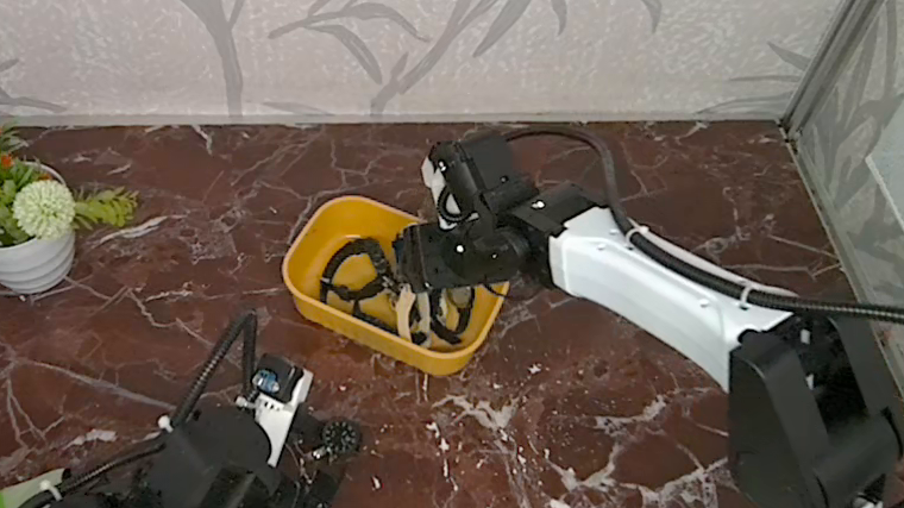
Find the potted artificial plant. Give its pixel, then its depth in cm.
(13, 217), 94.1 cm
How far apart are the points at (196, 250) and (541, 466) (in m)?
0.481
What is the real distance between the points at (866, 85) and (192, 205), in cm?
88.9
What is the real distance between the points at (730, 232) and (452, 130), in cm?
38.6
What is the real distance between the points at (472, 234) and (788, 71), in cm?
68.3
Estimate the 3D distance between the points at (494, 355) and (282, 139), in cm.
42.5
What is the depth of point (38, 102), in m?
1.245
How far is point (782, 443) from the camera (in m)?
0.506
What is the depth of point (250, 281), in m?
1.065
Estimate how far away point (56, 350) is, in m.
1.008
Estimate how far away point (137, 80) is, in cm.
122.2
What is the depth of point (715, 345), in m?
0.548
